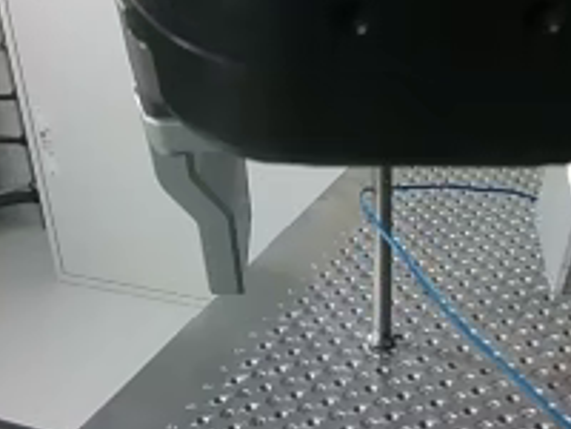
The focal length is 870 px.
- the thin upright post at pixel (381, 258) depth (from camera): 0.52 m
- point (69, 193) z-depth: 1.93 m
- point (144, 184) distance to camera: 1.82 m
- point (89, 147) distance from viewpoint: 1.84 m
